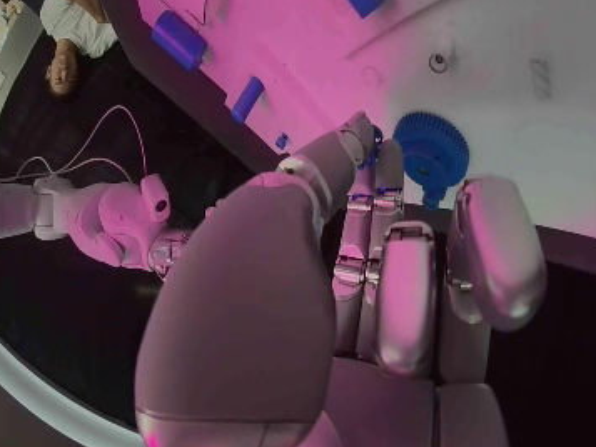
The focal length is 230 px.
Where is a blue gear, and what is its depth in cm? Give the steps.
Position in the image: (434, 152)
Edges: (413, 113), (451, 186)
Size in the image = √((451 - 413)² + (186 - 113)²) = 82 px
Physical size ≈ 4.8 cm
Depth = focal length × physical size / size in the image = 230 × 4.8 / 82 = 13.5 cm
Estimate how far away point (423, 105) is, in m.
0.13
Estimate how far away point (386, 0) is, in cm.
8.3
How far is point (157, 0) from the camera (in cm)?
16.6
